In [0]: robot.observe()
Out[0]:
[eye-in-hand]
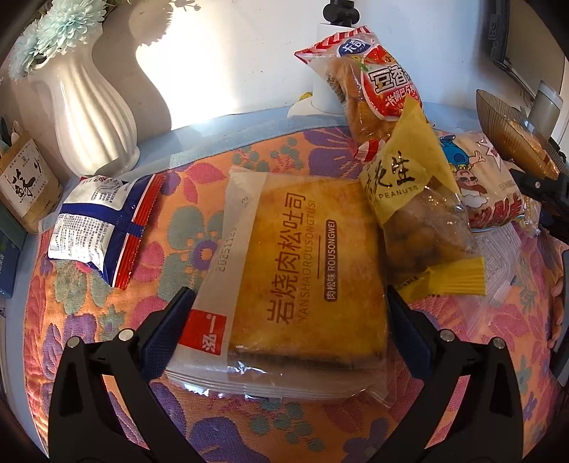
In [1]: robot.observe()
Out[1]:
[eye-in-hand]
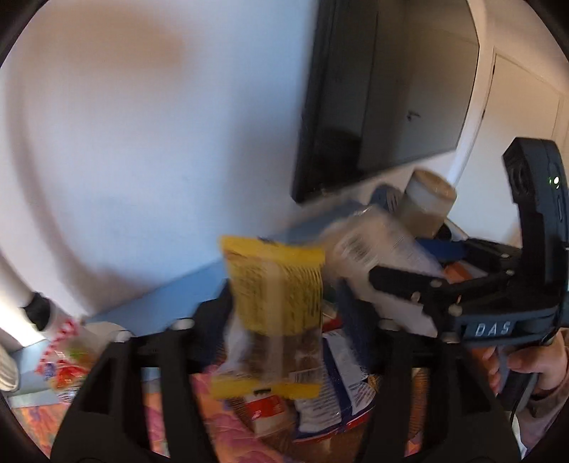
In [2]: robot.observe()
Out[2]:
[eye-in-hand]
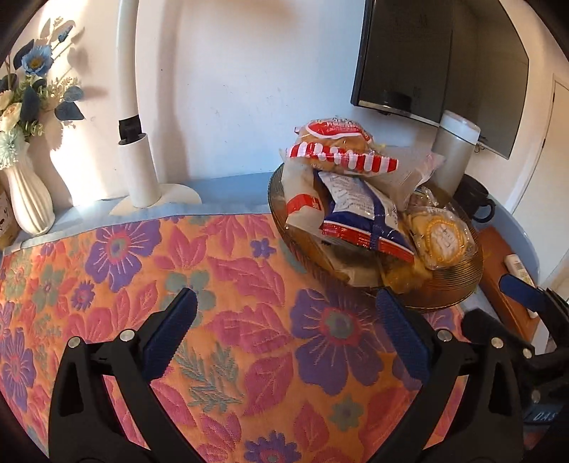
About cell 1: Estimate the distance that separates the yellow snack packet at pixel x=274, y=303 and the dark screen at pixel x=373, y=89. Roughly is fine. That's roughly 8in.
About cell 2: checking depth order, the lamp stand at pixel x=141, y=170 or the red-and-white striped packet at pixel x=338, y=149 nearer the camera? The red-and-white striped packet is nearer.
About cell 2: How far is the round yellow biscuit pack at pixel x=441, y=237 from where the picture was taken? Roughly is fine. I'd estimate 7in.
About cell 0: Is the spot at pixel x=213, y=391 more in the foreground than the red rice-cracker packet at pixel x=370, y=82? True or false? True.
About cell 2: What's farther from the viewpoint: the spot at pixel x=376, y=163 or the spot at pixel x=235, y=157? The more distant is the spot at pixel x=235, y=157.
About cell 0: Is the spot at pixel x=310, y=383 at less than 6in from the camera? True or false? True.
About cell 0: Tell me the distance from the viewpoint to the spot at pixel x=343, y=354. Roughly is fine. 3in from the camera.
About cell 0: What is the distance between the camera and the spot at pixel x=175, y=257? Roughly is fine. It's 5in away.
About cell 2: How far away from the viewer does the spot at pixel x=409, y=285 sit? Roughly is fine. Approximately 7in.
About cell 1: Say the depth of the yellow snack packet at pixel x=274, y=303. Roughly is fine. Somewhere near 4in.
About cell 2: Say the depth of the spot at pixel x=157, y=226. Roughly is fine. I'd estimate 9in.
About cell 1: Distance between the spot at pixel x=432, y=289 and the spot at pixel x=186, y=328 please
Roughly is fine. About 5in.
